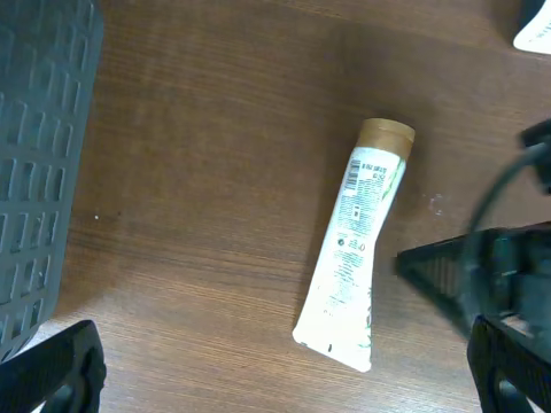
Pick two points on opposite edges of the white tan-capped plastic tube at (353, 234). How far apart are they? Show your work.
Real span: about 21.1 cm
Edge pixels: (330, 357), (375, 119)
Span in the image = sqrt((375 - 330)^2 + (357 - 119)^2) = 242 px
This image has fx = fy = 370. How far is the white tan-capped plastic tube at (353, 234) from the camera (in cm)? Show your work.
Depth = focal length * real span / span in the image = 370 * 21.1 / 242 = 32.3 cm
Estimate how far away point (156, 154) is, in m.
0.354
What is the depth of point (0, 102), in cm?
21.6
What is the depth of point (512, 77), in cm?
36.2
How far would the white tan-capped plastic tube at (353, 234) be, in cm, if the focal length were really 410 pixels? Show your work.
Depth = focal length * real span / span in the image = 410 * 21.1 / 242 = 35.7 cm
